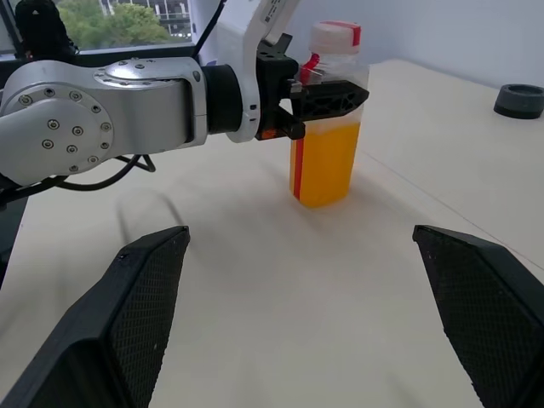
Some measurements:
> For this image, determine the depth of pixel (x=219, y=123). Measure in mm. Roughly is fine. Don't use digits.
Two hundred fifty millimetres.
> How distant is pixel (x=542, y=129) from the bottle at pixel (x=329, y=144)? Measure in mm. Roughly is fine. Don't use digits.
Three hundred ninety millimetres.
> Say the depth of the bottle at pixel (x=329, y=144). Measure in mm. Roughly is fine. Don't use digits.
Three hundred five millimetres.
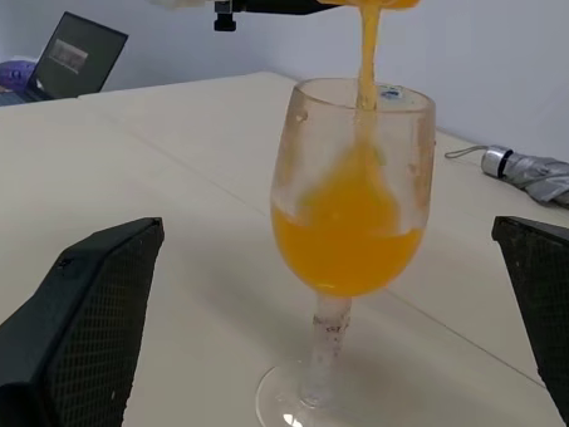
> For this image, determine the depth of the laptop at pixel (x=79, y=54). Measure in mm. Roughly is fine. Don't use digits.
One thousand one hundred fourteen millimetres.
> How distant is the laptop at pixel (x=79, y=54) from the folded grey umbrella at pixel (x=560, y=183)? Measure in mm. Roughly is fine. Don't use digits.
One thousand twenty-five millimetres.
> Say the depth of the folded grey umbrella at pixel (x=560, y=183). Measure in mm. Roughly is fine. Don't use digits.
Five hundred thirty-three millimetres.
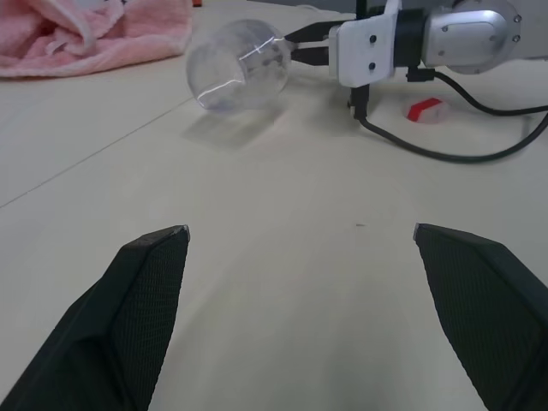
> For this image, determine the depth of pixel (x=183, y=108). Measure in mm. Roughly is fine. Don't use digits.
Three hundred fifty-four millimetres.
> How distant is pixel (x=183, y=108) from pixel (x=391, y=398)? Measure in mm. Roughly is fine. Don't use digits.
Three hundred seventeen millimetres.
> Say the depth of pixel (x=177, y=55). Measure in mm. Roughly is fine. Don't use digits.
Four hundred seventy-four millimetres.
